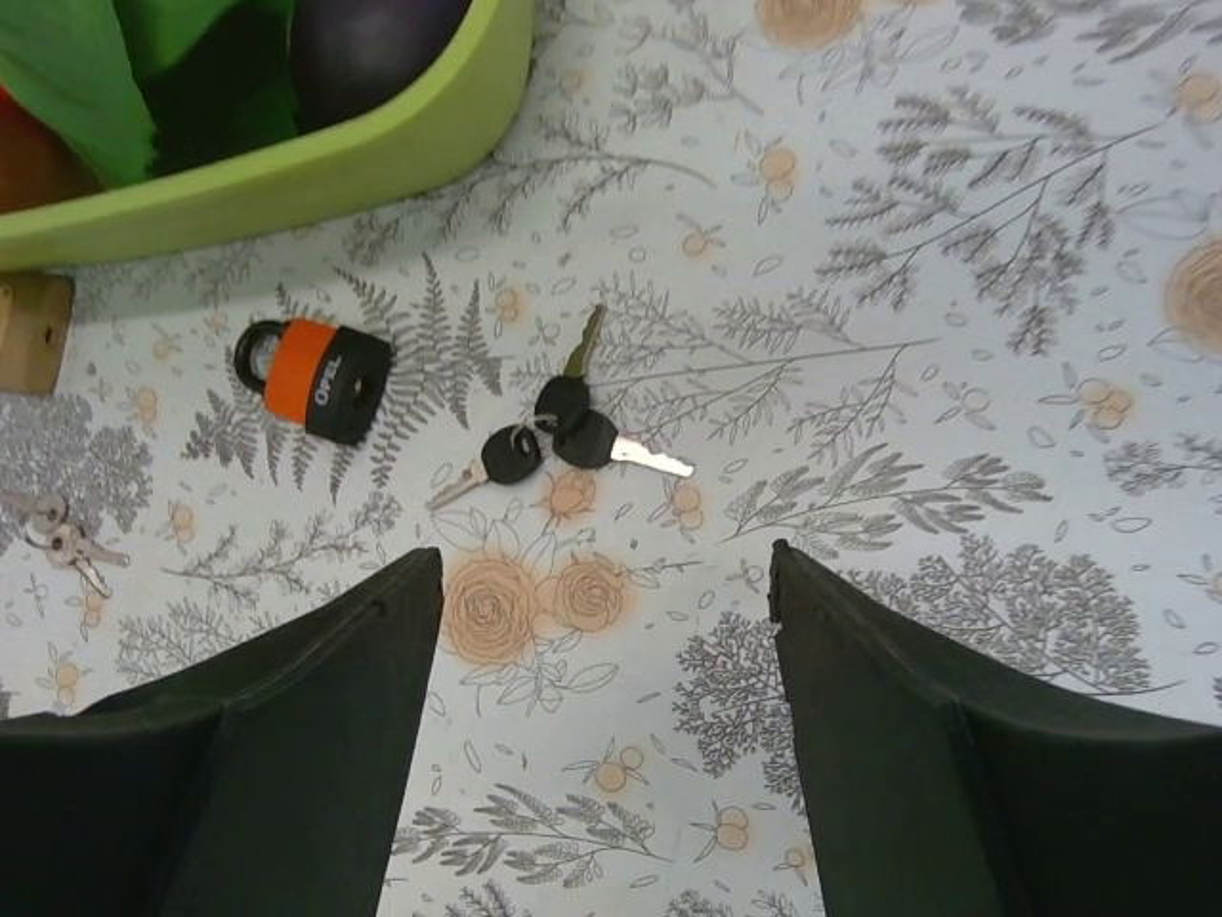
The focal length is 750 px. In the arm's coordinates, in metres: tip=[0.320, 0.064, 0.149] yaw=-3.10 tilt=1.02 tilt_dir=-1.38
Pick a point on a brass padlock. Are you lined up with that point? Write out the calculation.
Brass padlock: at (35, 300)
Going straight down, the gripper lands at: (697, 565)
Gap right in the image: about -0.307 m
Gap up in the image: about 0.123 m
Image right, in the arm's axes = (cos(yaw), sin(yaw)) = (cos(-3.10), sin(-3.10)) = (-0.999, -0.042)
Image up, in the arm's axes = (-sin(yaw), cos(yaw)) = (0.042, -0.999)
Move = gap right * image right + gap up * image up = -0.307 * (-0.999, -0.042) + 0.123 * (0.042, -0.999) = (0.312, -0.110) m
Target = tip + move = (0.320, 0.064) + (0.312, -0.110) = (0.632, -0.046) m
Distance to move = sqrt(0.312^2 + (-0.110)^2) = 0.331 m
Lined up (within 0.02 m)? 0.331 >= 0.02, so no
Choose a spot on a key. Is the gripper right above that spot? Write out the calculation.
Key: at (510, 457)
Going straight down, the gripper lands at: (697, 565)
Gap right in the image: about -0.069 m
Gap up in the image: about 0.041 m
Image right, in the arm's axes = (cos(yaw), sin(yaw)) = (cos(-3.10), sin(-3.10)) = (-0.999, -0.042)
Image up, in the arm's axes = (-sin(yaw), cos(yaw)) = (0.042, -0.999)
Move = gap right * image right + gap up * image up = -0.069 * (-0.999, -0.042) + 0.041 * (0.042, -0.999) = (0.071, -0.038) m
Target = tip + move = (0.320, 0.064) + (0.071, -0.038) = (0.391, 0.026) m
Distance to move = sqrt(0.071^2 + (-0.038)^2) = 0.081 m
Lined up (within 0.02 m)? 0.081 >= 0.02, so no
